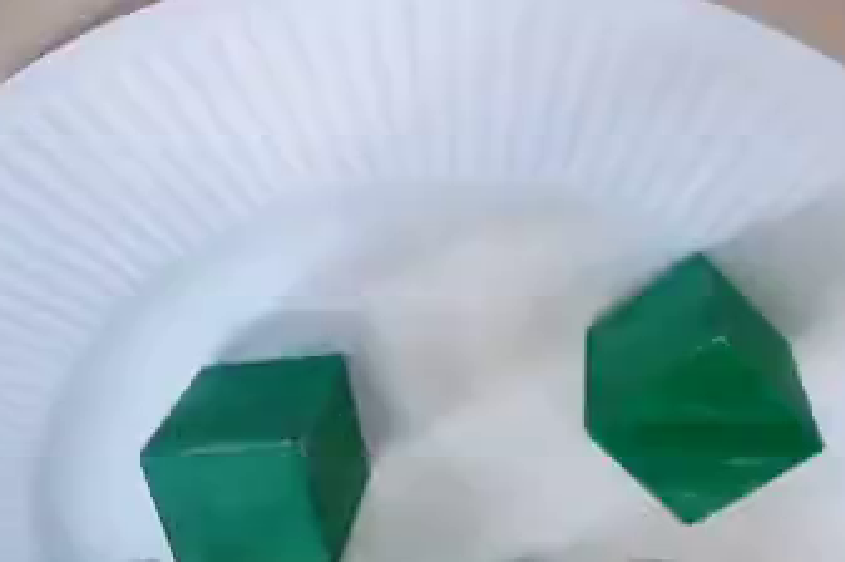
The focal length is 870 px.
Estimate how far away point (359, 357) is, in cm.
13.2
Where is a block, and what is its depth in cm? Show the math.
Position in the image: (695, 392)
Opposite edges: (629, 299), (755, 487)
Size in the image = √((755 − 629)² + (487 − 299)²) = 226 px
True size ≈ 3.0 cm
Depth = focal length × true size ÷ size in the image = 870 × 3.0 ÷ 226 = 11.5 cm
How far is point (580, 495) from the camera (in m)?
0.142
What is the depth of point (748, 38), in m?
0.103
